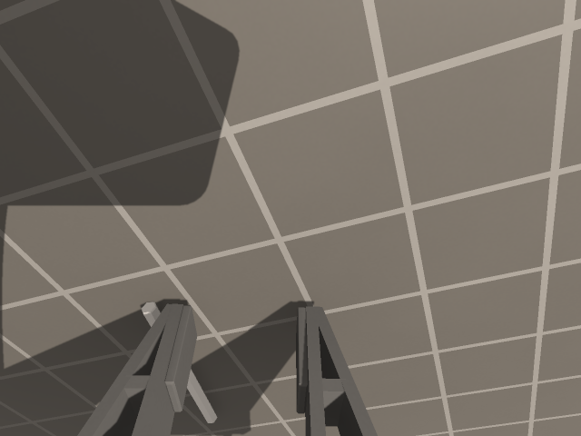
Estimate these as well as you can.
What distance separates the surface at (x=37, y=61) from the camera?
I'd estimate 7.4 centimetres.
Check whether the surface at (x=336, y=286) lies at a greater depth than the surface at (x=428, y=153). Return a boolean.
True
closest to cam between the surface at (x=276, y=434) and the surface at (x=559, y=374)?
The nearer one is the surface at (x=559, y=374).
